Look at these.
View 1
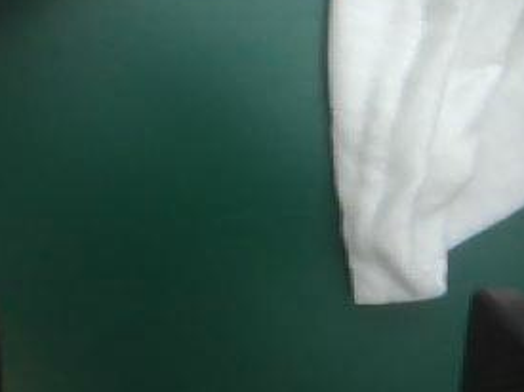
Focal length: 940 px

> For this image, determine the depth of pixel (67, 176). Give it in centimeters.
I'd estimate 22.9 cm.
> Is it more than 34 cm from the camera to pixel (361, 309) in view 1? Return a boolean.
false
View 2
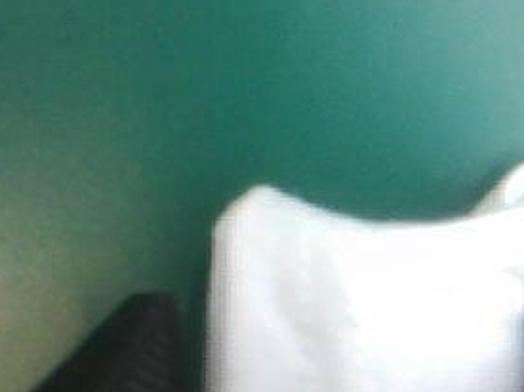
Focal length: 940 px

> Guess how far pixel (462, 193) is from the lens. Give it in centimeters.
Its depth is about 12.7 cm.
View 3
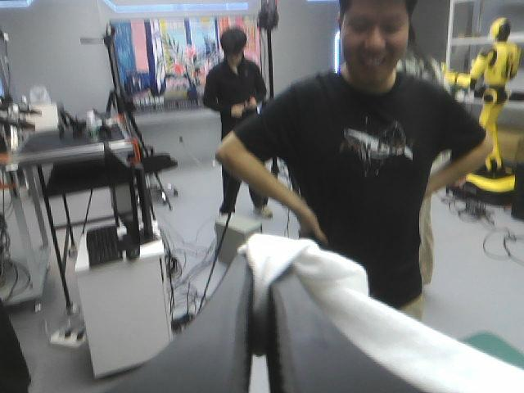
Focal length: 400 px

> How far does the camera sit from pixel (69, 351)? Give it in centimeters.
Close to 227.1 cm.
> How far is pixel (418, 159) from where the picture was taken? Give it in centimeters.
97.4 cm, roughly.
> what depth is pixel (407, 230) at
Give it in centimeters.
105.6 cm from the camera.
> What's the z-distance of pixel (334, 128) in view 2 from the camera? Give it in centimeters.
It's roughly 12.9 cm from the lens.
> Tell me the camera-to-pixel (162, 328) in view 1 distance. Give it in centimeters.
23.5 cm from the camera.
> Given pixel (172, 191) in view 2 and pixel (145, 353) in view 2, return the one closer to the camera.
Pixel (145, 353) in view 2 is closer to the camera.
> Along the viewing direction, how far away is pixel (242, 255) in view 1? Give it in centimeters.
23.4 cm or so.
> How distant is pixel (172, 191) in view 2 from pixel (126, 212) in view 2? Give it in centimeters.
roughly 0.7 cm
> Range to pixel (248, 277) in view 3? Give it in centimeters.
That's 10.0 cm.
